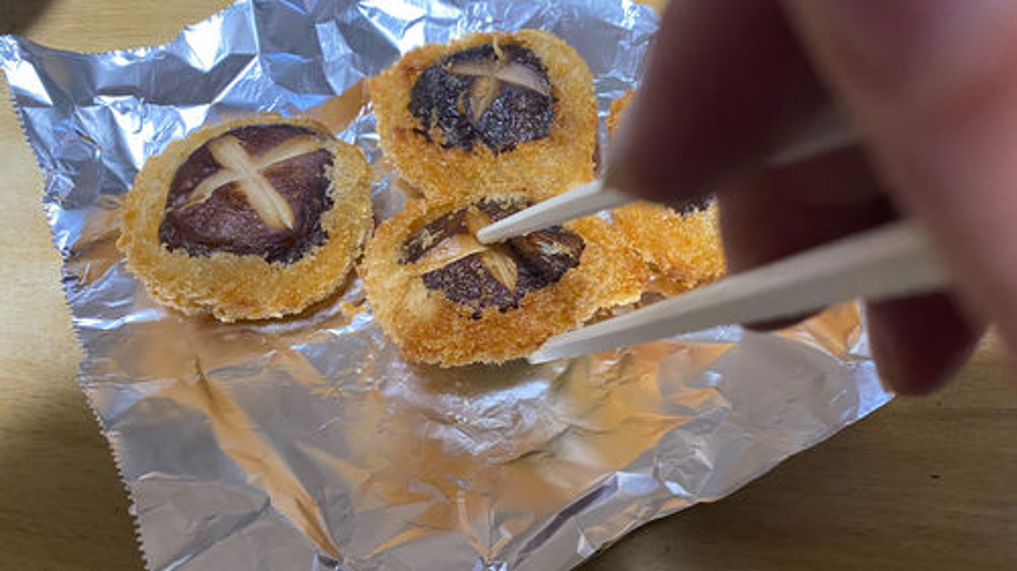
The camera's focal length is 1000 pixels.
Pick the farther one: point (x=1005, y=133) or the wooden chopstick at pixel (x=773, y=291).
The wooden chopstick at pixel (x=773, y=291)

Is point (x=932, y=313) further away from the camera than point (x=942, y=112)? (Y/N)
Y

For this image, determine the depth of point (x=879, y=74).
0.182 metres

